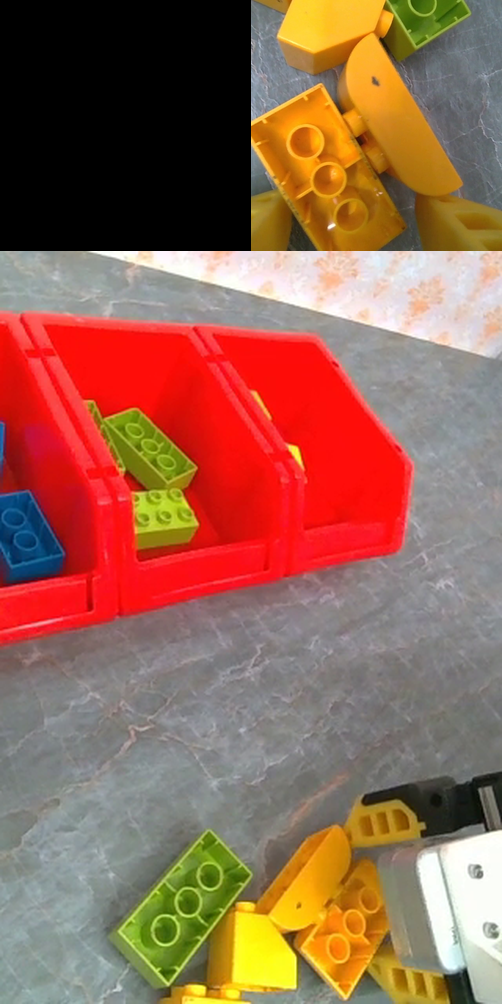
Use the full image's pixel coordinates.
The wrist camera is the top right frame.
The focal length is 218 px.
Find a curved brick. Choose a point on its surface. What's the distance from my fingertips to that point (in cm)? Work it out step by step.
Where the fingertips would meet: at (355, 198), depth ≈ 9.3 cm
Curved brick: at (396, 135), depth ≈ 7.0 cm
Forward = object depth - fingertip depth = 7.0 - 9.3 = -2.3 cm
Right of the fingertips ≈ 1.3 cm
Down from the fingertips ≈ -2.9 cm
Total distance = sqrt(forward^2 + right^2 + down^2) = sqrt((-2.3)^2 + 1.3^2 + (-2.9)^2) = 3.9 cm
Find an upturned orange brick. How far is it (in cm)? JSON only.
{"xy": [324, 175], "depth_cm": 7.7}
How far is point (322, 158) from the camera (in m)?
0.077
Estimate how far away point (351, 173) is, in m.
0.081
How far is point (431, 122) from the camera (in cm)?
11.1
